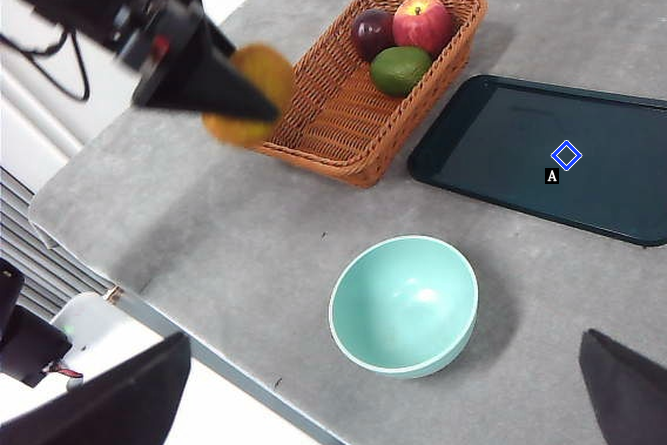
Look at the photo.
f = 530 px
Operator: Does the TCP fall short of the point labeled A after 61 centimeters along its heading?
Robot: No
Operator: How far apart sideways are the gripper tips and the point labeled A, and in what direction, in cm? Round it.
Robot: From here, 17 centimeters to the right.
